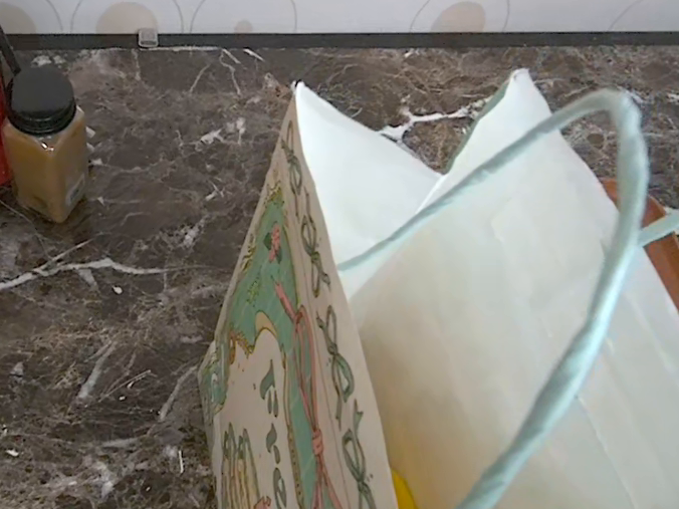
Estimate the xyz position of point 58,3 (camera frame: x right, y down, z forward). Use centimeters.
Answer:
(-24.9, -20.8, 55.1)

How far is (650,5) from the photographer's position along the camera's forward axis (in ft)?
2.516

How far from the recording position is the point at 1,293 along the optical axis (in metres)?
0.426

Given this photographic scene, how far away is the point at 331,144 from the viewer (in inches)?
8.53

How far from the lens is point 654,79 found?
72.5 centimetres

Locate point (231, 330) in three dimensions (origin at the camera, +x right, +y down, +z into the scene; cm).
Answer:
(-5.7, 3.6, 34.0)

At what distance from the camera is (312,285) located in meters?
0.220

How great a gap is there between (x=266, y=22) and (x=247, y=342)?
41.7cm

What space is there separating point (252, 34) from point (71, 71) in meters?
0.174

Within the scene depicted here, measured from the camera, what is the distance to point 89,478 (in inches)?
15.51

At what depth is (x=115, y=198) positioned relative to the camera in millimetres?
487

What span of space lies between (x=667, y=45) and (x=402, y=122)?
0.326 m

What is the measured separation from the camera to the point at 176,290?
468mm

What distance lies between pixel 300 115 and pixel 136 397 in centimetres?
27.0

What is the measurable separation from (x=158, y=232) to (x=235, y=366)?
18.4 cm

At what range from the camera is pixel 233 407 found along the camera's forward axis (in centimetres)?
33.6

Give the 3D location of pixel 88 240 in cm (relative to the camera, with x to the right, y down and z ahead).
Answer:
(-18.3, -0.9, 46.4)
